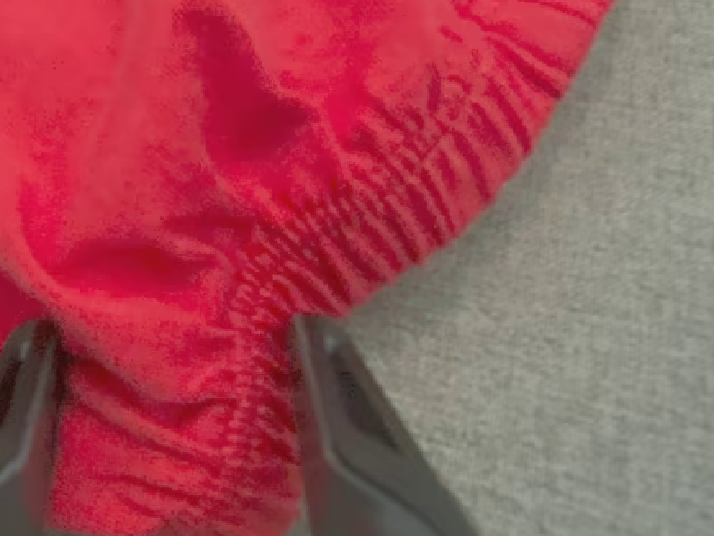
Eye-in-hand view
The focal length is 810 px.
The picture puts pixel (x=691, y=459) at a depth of 12 cm.
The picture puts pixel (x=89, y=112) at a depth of 10 cm.
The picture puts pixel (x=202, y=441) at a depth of 10 cm.
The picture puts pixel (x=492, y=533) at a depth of 11 cm.
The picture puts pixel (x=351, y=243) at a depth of 11 cm.
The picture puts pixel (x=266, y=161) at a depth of 11 cm.
